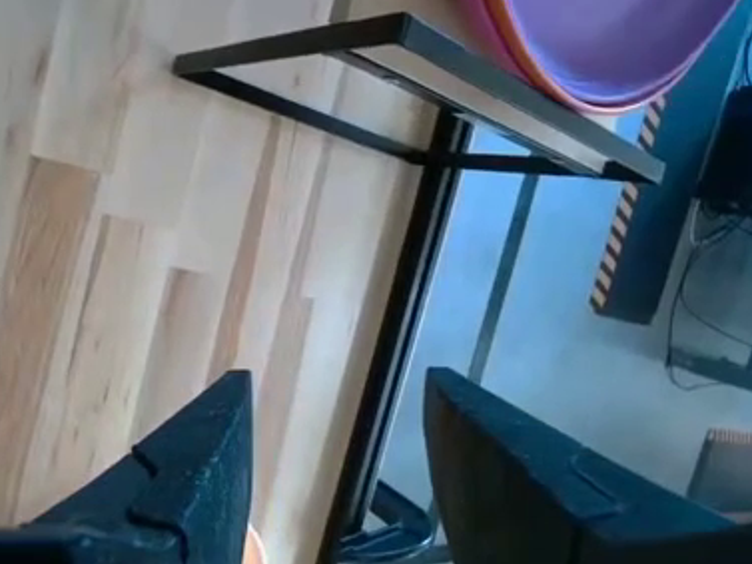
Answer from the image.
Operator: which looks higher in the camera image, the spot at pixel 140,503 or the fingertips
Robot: The fingertips
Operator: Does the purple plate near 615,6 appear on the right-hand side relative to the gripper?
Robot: Yes
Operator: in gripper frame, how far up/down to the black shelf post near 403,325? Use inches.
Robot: Down: 5.8 in
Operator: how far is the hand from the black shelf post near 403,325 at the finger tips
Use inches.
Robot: 15.5 in
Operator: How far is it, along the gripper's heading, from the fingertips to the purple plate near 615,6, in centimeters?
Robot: 23.4 cm
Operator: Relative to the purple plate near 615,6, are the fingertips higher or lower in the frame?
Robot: Lower
